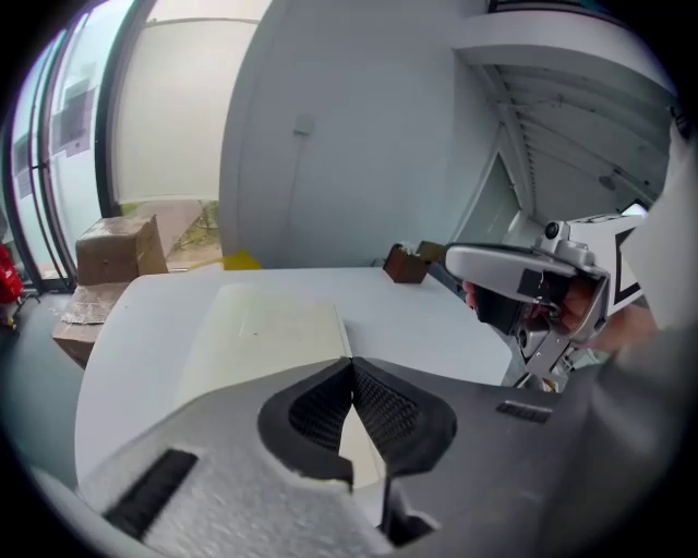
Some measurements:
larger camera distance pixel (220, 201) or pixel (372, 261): pixel (372, 261)
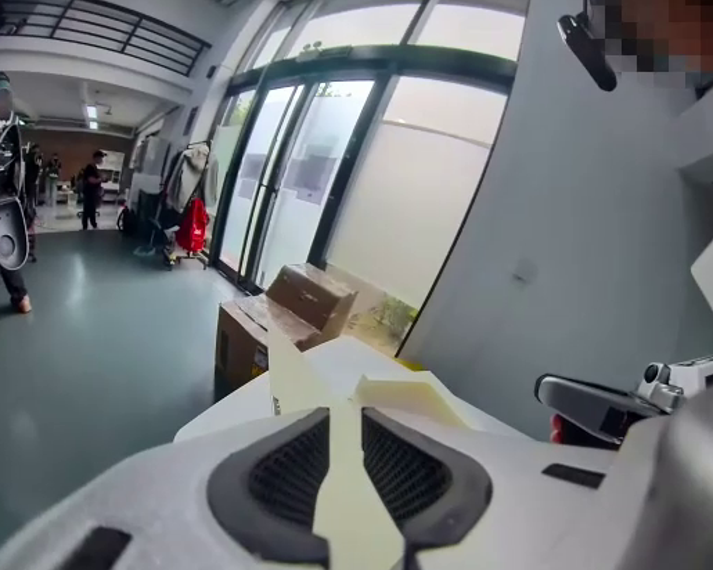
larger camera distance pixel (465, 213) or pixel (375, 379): pixel (465, 213)
